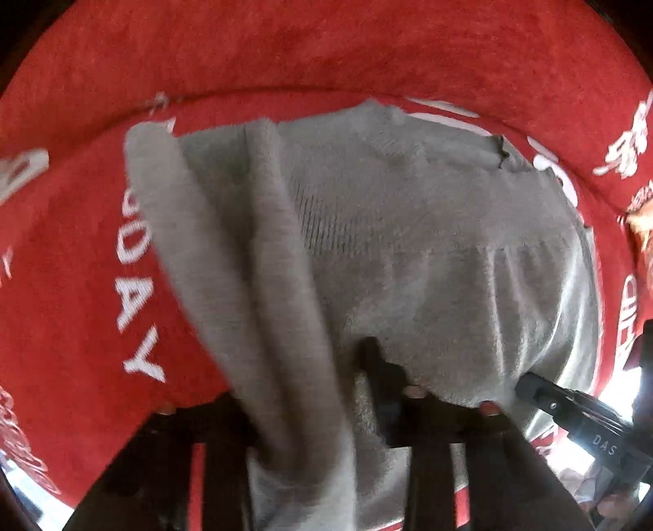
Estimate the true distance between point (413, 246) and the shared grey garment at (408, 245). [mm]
3 mm

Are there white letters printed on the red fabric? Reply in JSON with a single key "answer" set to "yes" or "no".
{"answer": "yes"}

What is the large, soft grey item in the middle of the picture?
It is a knitted garment, partly folded and bunched up.

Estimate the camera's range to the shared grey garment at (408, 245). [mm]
Maybe 132 mm.

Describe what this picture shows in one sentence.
A grey knitted garment lies partly folded on red fabric printed with white letters and designs, with black gripper parts reaching in from the bottom.

